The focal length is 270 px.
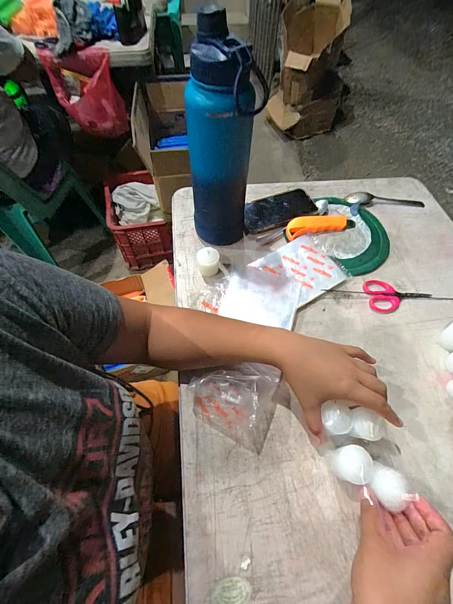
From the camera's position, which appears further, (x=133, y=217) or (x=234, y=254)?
(x=133, y=217)

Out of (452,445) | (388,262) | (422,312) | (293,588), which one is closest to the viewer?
(293,588)

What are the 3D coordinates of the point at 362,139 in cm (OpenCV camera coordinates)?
(97.8, -116.4, 193.8)

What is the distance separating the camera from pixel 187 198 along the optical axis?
0.573 metres

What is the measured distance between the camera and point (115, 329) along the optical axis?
0.315m

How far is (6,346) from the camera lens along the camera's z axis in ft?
0.647

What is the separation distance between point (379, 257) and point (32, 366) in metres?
0.545

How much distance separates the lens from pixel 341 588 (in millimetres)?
279

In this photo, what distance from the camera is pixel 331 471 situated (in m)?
0.332

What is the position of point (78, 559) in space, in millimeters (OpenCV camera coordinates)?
(-112, 194, 204)

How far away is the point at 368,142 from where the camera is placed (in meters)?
1.929

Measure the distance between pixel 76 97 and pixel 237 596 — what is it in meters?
1.383

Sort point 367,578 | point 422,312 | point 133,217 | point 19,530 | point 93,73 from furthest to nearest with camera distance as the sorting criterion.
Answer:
point 133,217
point 93,73
point 422,312
point 367,578
point 19,530

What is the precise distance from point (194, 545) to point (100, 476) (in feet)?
0.481

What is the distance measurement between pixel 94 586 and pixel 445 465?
400 millimetres

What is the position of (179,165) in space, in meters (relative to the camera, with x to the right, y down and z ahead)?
(-0.156, -0.448, 0.891)

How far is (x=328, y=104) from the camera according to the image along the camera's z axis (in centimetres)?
181.8

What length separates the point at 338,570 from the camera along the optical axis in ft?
0.939

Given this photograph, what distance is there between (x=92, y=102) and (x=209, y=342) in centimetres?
114.4

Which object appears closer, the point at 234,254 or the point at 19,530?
the point at 19,530

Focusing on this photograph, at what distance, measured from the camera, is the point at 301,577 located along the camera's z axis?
28.4 centimetres

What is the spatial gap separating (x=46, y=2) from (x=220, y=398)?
1.322m

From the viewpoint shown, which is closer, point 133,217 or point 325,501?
point 325,501
